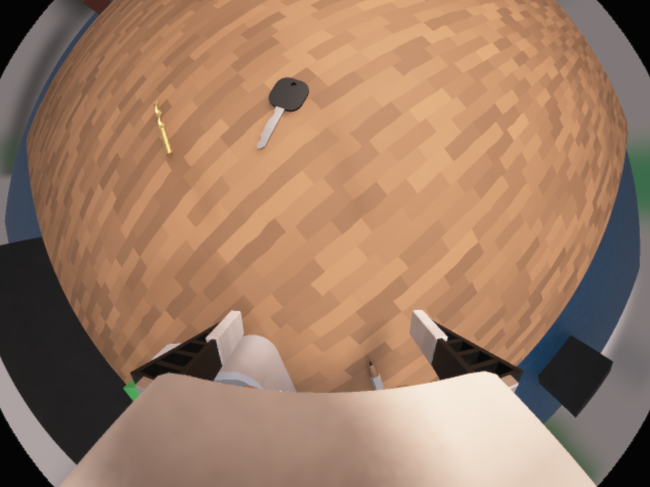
Operator: Depth to the key at [284, 102], please.
Robot: 13.2 cm
Operator: Quick one: how much further out is the surface at [529, 315] than the surface at [147, 93]?
Robot: 3.1 cm
Operator: Guess how far the surface at [377, 212] is from the lens.
Robot: 14.6 cm
Operator: What's the depth to the surface at [333, 209]?
Robot: 14.6 cm
Operator: how far is it the surface at [132, 142] to the key at [284, 102]
Robot: 14.3 cm
Operator: the surface at [127, 371] further than 7.8 cm from cam
Robot: yes
